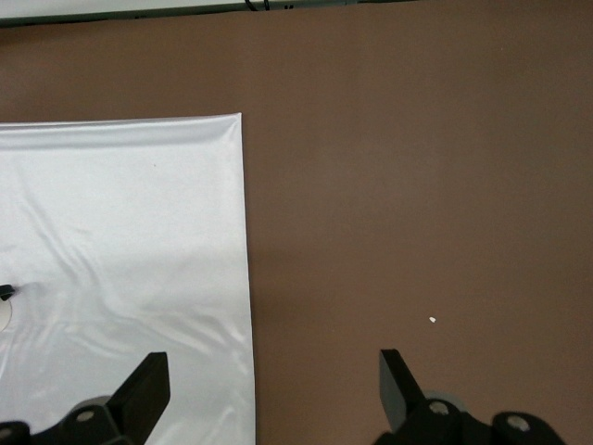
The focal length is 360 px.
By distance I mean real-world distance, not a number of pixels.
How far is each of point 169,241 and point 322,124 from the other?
0.320 m

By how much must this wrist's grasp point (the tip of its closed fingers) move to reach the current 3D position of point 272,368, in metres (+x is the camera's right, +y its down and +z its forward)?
(-0.033, 0.184, 0.438)

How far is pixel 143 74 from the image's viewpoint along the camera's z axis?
59.1 cm

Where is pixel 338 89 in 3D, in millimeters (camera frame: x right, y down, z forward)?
(65, -220, 584)

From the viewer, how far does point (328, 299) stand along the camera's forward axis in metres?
0.596

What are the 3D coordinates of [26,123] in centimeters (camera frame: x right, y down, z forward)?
(-45.8, -16.9, 59.7)

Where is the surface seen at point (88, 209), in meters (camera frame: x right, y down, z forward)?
(-0.354, -0.025, 0.600)

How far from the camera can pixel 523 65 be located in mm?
574

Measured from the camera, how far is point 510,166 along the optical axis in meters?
0.581

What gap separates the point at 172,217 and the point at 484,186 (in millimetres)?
515

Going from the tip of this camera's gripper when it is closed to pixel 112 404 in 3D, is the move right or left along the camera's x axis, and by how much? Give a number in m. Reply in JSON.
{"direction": "left", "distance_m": 0.049}

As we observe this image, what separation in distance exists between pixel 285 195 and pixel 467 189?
0.297 metres

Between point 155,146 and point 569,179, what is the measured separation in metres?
0.682

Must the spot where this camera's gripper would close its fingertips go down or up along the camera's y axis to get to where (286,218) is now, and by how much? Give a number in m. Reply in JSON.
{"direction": "up", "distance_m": 0.069}

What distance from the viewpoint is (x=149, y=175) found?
23.43 inches

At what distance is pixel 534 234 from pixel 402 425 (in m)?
0.606

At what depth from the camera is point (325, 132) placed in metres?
0.587

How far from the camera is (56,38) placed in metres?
0.592

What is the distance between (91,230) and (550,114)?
78.3 cm

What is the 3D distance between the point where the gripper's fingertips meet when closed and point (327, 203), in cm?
44.1

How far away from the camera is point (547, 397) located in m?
0.592

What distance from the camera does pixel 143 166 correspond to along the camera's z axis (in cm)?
59.5
